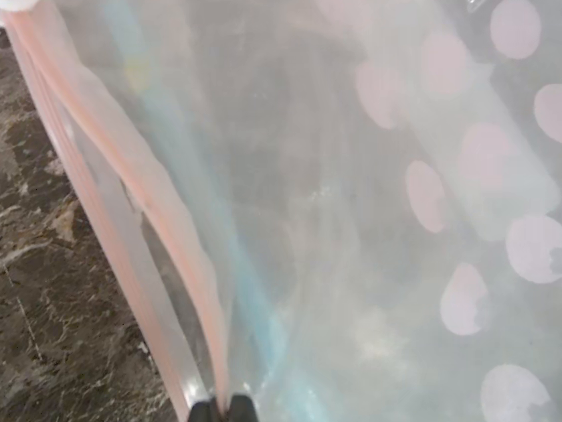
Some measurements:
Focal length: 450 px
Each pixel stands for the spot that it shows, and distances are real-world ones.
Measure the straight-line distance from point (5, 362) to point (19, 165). about 9.2 centimetres
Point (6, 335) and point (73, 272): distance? about 4.5 centimetres
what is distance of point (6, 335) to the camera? about 21.4 centimetres
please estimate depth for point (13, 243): about 21.7 centimetres
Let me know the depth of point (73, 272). about 21.5 centimetres
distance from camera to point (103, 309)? about 21.4 centimetres
